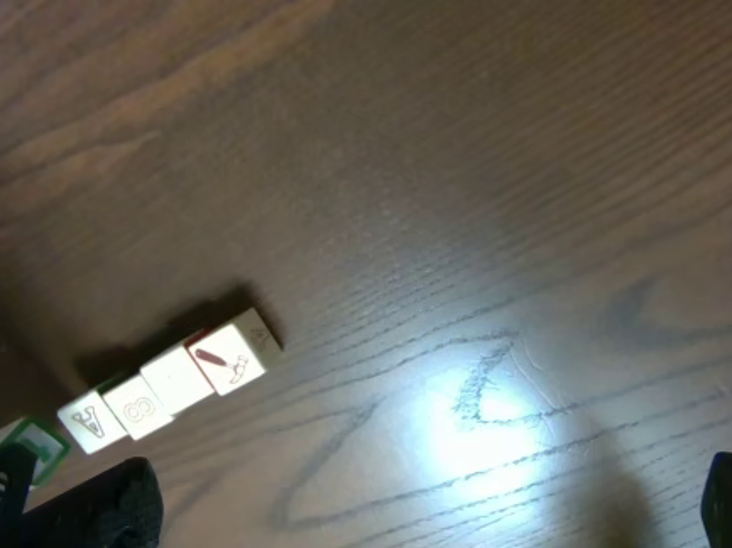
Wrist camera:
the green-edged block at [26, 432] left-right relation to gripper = left
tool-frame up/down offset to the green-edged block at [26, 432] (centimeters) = 11.3 down
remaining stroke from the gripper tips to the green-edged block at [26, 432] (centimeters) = 16.3
